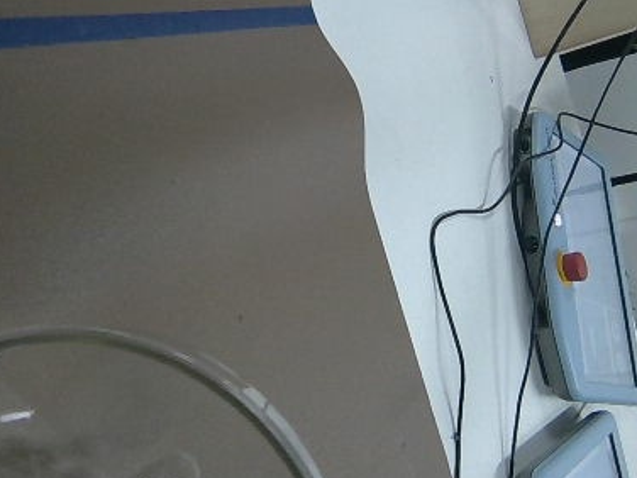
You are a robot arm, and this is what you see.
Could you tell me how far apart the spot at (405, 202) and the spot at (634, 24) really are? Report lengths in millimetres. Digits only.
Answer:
422
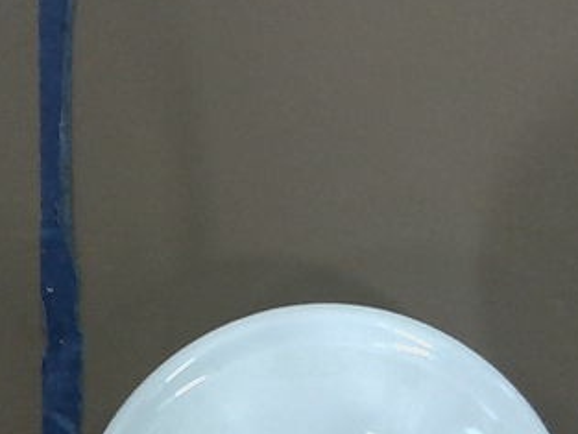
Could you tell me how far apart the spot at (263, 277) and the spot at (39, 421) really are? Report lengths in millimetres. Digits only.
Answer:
62
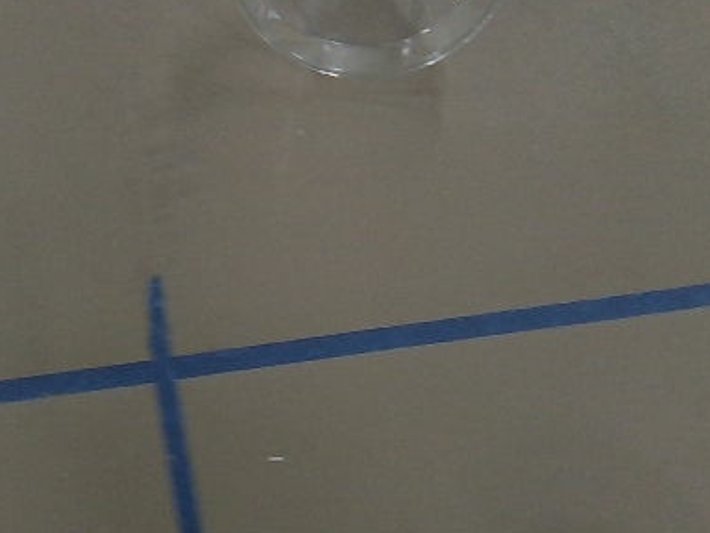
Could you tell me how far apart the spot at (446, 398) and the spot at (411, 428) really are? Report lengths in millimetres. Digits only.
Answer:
20
